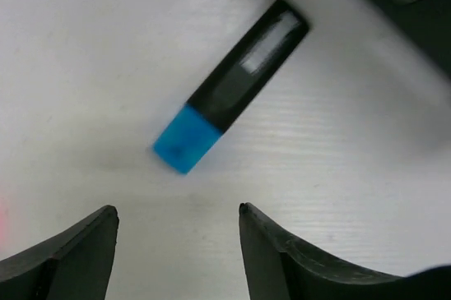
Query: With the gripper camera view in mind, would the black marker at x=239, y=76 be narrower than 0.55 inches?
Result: no
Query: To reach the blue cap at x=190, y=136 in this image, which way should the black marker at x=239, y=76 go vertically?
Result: down
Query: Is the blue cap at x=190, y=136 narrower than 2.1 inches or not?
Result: yes
